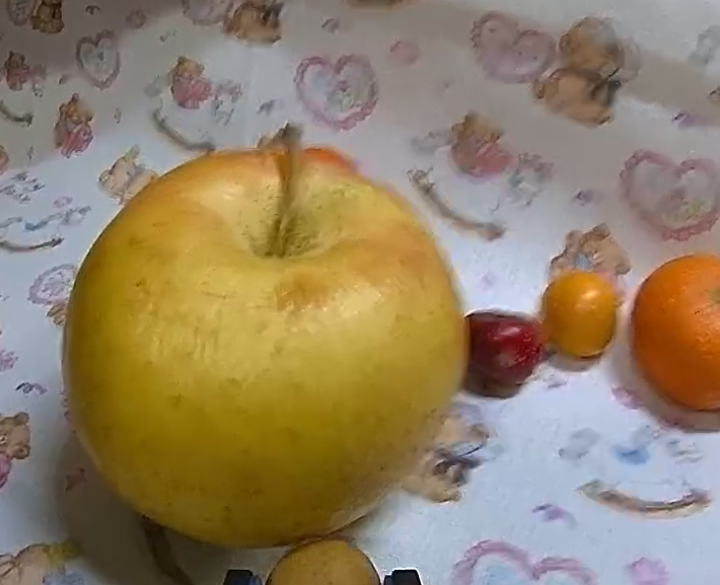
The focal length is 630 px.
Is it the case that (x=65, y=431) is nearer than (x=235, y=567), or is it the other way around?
(x=235, y=567)

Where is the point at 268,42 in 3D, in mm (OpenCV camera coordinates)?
(-36, -107, 245)

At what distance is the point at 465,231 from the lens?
9.29 inches

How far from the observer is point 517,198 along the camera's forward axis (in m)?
0.23

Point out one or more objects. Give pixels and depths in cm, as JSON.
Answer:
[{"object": "small yellow-orange fruit", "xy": [578, 312], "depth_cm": 18.8}, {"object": "apple", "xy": [262, 352], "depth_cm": 10.0}, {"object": "red fruit", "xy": [503, 352], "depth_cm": 17.6}, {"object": "tangerine", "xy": [703, 331], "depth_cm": 16.5}]

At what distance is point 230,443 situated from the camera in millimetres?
100

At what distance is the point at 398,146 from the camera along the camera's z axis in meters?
0.24

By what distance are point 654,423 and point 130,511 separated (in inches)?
6.18

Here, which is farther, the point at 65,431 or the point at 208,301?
the point at 65,431

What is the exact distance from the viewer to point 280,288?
10.6 cm

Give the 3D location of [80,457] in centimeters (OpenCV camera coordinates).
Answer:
(-7.9, 4.4, 15.9)

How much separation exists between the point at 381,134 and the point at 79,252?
13.3 centimetres

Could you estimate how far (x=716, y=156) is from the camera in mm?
181

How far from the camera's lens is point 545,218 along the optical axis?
0.734ft

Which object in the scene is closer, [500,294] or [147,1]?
[500,294]

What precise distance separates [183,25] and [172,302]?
0.20 metres

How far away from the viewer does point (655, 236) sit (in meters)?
0.20

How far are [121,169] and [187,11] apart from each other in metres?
0.09
